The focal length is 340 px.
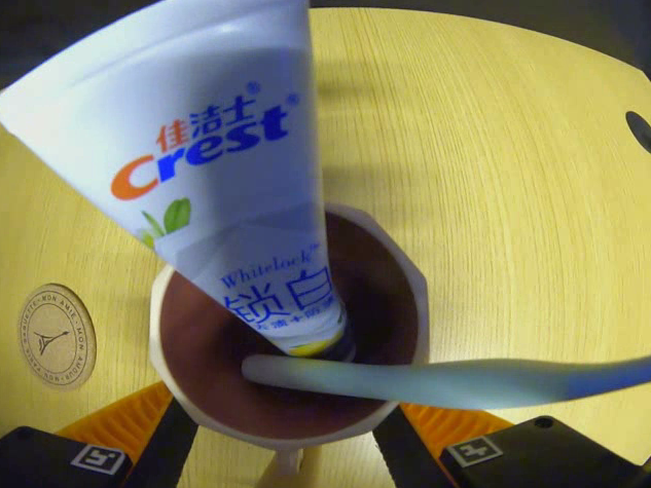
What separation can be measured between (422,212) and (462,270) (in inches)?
1.80

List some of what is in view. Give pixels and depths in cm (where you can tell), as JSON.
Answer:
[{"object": "counter", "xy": [540, 210], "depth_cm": 18.7}, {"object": "toothbrush", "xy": [489, 379]}, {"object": "cup", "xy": [288, 425]}, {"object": "toothpaste", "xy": [206, 158]}, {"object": "coaster", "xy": [57, 335], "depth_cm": 17.4}]

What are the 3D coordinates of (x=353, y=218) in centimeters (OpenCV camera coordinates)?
(0.8, -0.8, 9.4)

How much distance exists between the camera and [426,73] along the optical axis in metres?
0.219

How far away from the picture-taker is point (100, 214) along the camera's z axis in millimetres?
199

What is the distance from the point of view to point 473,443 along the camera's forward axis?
2.82 inches

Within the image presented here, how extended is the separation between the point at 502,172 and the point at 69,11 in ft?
1.339

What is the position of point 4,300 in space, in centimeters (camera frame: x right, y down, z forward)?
(-27.3, 6.3, 18.0)

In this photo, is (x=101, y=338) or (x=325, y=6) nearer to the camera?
(x=101, y=338)

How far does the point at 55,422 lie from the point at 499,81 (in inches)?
18.78

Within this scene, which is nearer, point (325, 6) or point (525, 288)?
point (525, 288)

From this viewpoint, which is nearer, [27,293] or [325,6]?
[27,293]

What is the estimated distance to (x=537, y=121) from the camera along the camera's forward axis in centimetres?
20.4

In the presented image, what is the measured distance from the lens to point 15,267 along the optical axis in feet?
0.617

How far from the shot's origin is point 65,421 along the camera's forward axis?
0.157m

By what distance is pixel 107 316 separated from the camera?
0.180m

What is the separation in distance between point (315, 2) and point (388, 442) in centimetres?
36.4

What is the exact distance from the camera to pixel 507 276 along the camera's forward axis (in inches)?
7.01
